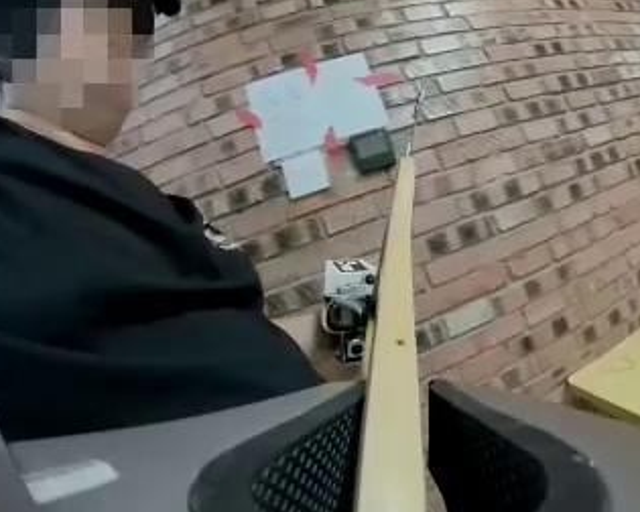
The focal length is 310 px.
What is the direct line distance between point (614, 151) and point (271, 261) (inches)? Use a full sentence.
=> The direct distance between point (614, 151) and point (271, 261) works out to 37.3 inches.
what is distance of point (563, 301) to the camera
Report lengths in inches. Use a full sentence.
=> Along the camera's viewing axis, point (563, 301) is 22.7 inches out.
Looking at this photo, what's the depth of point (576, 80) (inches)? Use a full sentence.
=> From where the picture was taken, point (576, 80) is about 23.1 inches away.
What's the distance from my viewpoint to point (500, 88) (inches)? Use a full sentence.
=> The depth of point (500, 88) is 24.2 inches.
